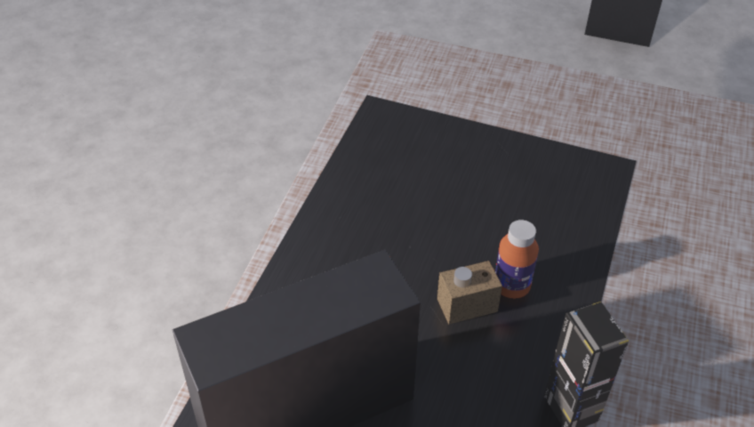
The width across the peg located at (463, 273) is 2.0 centimeters.
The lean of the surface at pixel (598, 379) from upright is 0 degrees.
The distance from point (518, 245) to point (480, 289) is 6.7 centimeters.
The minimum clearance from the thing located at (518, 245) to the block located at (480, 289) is 1.1 centimeters.
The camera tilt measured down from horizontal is 47 degrees.
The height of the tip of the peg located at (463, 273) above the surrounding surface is 1.3 centimeters.
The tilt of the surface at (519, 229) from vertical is 90 degrees.
